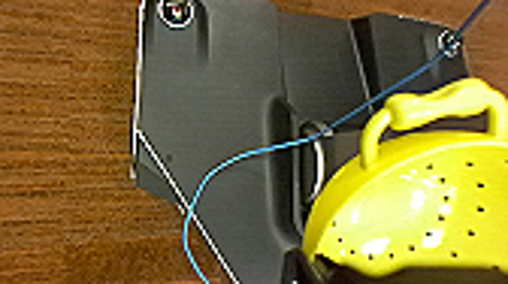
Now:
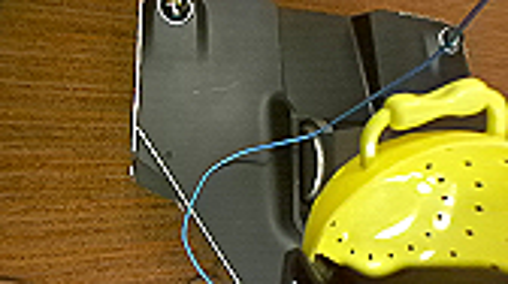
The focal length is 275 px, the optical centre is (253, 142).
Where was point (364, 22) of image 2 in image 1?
[364, 25]
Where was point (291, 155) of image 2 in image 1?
[291, 158]
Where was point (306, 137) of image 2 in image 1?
[307, 140]
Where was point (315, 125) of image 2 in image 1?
[316, 128]
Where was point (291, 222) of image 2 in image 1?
[291, 224]
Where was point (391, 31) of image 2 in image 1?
[391, 34]
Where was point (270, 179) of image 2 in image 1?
[271, 182]
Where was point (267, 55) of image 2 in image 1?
[268, 59]
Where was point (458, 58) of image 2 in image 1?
[457, 61]
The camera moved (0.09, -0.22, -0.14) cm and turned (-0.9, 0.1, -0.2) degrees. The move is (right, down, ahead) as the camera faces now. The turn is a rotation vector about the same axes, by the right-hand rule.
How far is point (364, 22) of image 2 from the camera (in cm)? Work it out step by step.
Match in image 1: (364, 25)
Lens distortion: small
With the camera's turn undone = (364, 25) rotated by (0.9, -0.1, 0.2) degrees = (365, 20)
Shift in y = 20 - 22 = -2 px, too small to triangulate
Depth ≈ 55.3 cm
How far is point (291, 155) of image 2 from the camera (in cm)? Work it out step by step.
Match in image 1: (291, 158)
Lens distortion: small
With the camera's turn undone = (291, 158) rotated by (0.9, -0.1, 0.2) degrees = (290, 154)
Shift in x = 290 - 291 = -1 px, too small to triangulate
Depth ≈ 38.9 cm
